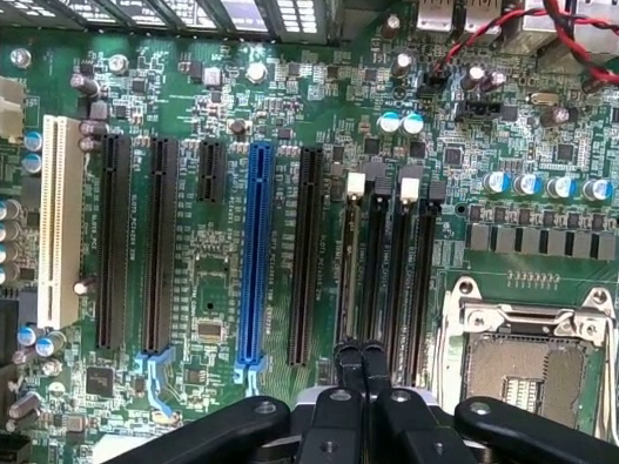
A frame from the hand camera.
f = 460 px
In the actual world, the surface at (320,208) is how far from the surface at (417,37), in millimetres? Answer: 79
In the actual world, the surface at (174,39) is how far from the surface at (598,307), in millimetres? Answer: 209
In the actual world, the surface at (60,38) is how far from the motherboard @ (301,129), in millimetres? Answer: 109
In the actual world, the surface at (426,241) is how far from the surface at (286,153), in millimetres? Answer: 68
camera to the motherboard @ (301,129) distance pls
Measure in millimetres. Answer: 192
Depth reading at the surface at (426,241), in millimetres? Answer: 188
